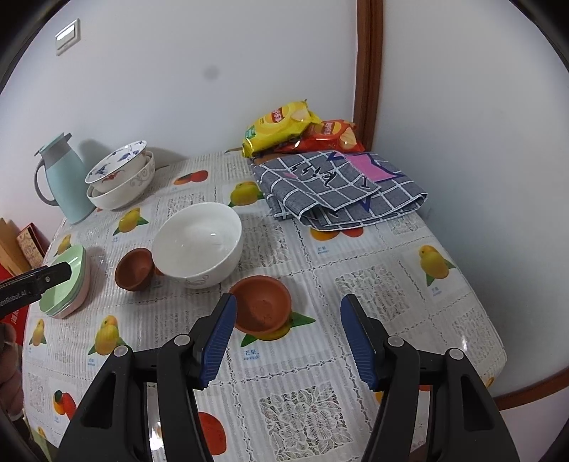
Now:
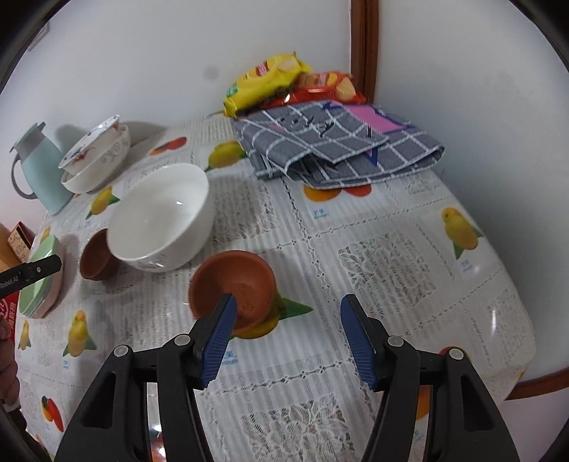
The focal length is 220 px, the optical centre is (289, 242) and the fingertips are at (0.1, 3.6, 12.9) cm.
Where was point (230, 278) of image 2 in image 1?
[254, 296]
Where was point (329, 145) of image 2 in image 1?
[331, 194]
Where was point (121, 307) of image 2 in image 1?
[155, 315]
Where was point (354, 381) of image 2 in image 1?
[345, 372]
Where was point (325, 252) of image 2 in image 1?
[325, 279]
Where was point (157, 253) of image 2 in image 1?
[203, 274]
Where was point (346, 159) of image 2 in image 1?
[345, 207]
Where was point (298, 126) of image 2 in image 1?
[307, 175]
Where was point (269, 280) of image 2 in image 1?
[285, 298]
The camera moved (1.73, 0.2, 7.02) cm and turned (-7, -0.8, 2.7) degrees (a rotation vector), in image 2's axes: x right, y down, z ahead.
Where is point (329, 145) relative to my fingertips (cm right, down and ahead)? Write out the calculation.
In image 1: (331, 194)
Lens distortion: too large to triangulate
Depth by eye ≈ 25.2 cm
Right of the camera ≈ 5.0 cm
Down from the camera ≈ -12.1 cm
From the fingertips = (right, down, depth) - fingertips = (5.0, -12.1, 25.2) - (0.1, 3.6, 12.9) = (4.9, -15.7, 12.3) cm
Is that point where the fingertips would close? no
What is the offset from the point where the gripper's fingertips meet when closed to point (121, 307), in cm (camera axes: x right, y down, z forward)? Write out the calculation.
In image 1: (155, 315)
Lens distortion: too large to triangulate
Depth by eye ≈ 18.0 cm
Right of the camera ≈ -18.4 cm
Down from the camera ≈ 7.1 cm
From the fingertips = (right, down, depth) - fingertips = (-18.4, 7.1, 18.0) - (0.1, 3.6, 12.9) = (-18.5, 3.5, 5.1) cm
Is that point where the fingertips would close? no
